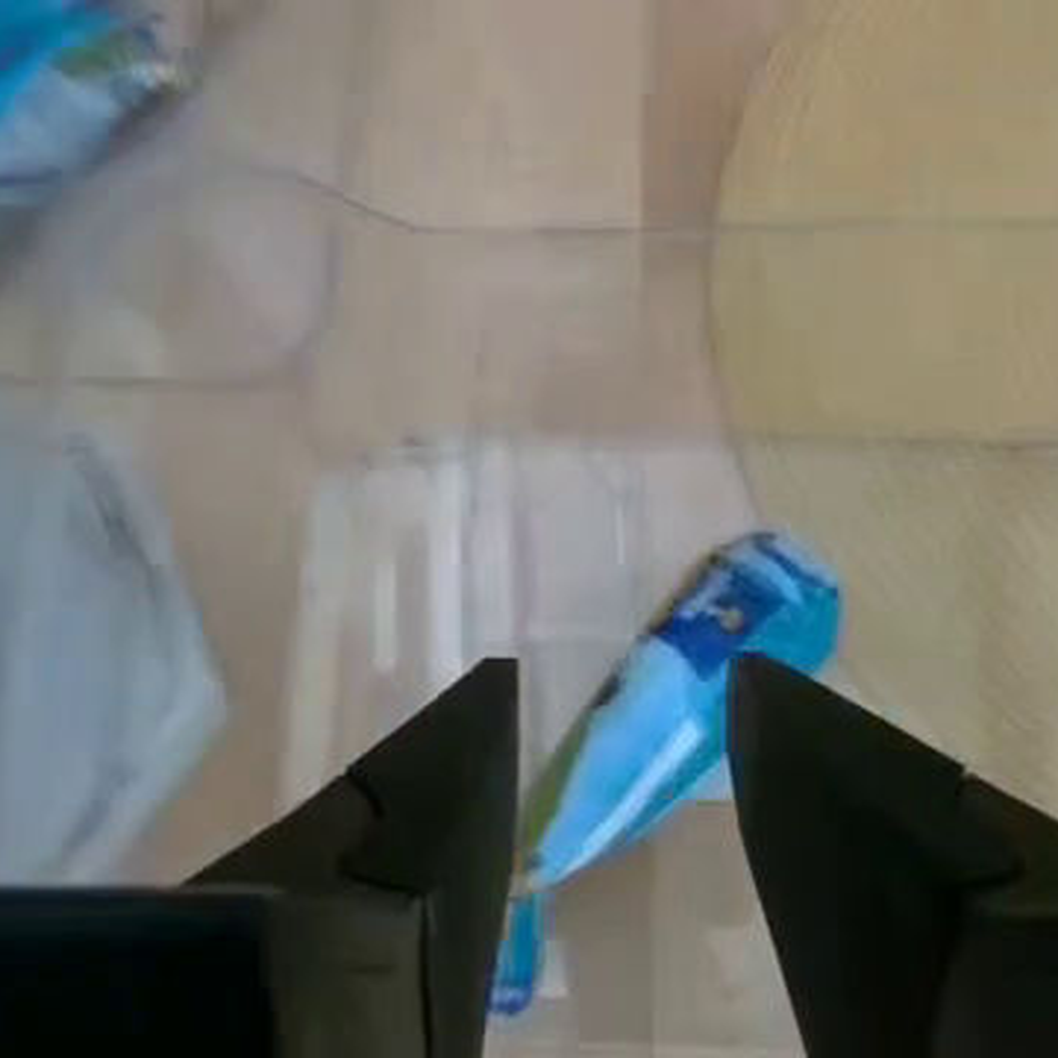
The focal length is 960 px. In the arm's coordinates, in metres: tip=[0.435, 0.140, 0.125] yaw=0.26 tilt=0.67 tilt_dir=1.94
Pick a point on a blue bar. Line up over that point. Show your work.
Blue bar: at (665, 733)
Where the gripper would land: (630, 773)
Gap right in the picture ≈ 0.007 m
Gap up in the picture ≈ 0.008 m
Picture right, in the arm's axes = (cos(yaw), sin(yaw)) = (cos(0.26), sin(0.26)) = (0.966, 0.257)
Picture up, in the arm's axes = (-sin(yaw), cos(yaw)) = (-0.257, 0.966)
Move = gap right * picture right + gap up * picture up = 0.007 * (0.966, 0.257) + 0.008 * (-0.257, 0.966) = (0.005, 0.010) m
New position = tip + move = (0.435, 0.140) + (0.005, 0.010) = (0.440, 0.150) m
Length of the move = sqrt(0.005^2 + 0.010^2) = 0.011 m
Lined up already (within 0.02 m)? 0.011 < 0.02, so yes
